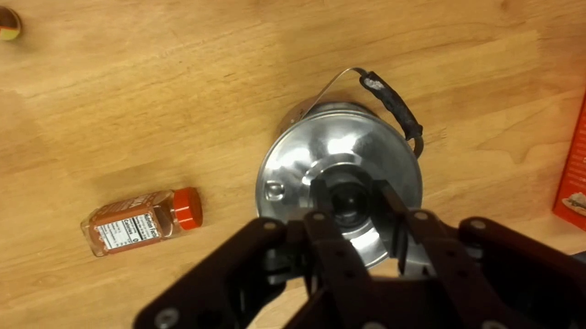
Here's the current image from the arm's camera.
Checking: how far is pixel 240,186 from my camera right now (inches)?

around 15 in

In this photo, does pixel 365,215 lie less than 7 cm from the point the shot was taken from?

no

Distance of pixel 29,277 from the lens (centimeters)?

around 38 cm

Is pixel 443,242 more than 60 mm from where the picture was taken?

yes

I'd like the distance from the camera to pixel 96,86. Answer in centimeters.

around 33 cm

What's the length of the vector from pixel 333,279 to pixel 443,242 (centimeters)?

around 4 cm

